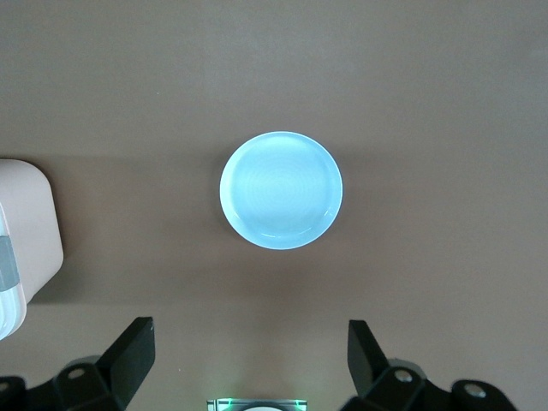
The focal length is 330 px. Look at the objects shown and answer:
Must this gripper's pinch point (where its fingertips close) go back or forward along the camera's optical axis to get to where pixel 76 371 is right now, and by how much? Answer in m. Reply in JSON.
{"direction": "back", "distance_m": 0.057}

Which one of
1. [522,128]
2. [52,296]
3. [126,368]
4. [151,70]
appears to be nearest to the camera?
[126,368]

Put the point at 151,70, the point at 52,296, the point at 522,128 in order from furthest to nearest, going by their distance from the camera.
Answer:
the point at 52,296 > the point at 522,128 > the point at 151,70

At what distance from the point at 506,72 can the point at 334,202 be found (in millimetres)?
306

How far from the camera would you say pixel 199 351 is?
612 millimetres

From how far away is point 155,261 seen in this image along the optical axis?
55.3 cm

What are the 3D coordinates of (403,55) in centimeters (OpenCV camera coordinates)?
(17.8, -21.2, 45.9)

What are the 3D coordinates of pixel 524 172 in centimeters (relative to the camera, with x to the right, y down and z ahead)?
(39.0, -5.4, 51.5)

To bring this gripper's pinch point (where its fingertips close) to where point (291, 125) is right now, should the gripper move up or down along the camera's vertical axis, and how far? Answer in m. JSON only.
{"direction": "up", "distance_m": 0.179}

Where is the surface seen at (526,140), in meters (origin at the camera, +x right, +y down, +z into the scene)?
(0.380, -0.100, 0.499)

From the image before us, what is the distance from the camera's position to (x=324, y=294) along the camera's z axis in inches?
22.73

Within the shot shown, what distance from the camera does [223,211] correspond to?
52.7cm

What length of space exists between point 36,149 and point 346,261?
0.513 metres

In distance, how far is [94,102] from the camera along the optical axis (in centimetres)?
47.1

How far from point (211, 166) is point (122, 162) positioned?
0.437 ft

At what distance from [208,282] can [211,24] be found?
1.296 ft

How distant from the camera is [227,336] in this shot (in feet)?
1.976

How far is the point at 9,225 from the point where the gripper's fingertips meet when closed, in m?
0.378

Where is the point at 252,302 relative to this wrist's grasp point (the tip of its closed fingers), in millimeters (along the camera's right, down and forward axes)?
(-31, 108, 416)

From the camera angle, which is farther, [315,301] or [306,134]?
[315,301]

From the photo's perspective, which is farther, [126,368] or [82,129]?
[82,129]

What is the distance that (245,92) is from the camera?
1.546 ft

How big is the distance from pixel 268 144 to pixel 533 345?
0.624 metres

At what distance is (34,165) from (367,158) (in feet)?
1.658

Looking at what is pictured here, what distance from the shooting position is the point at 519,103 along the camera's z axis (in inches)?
18.97

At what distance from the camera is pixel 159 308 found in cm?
58.1

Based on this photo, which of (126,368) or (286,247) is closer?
(126,368)
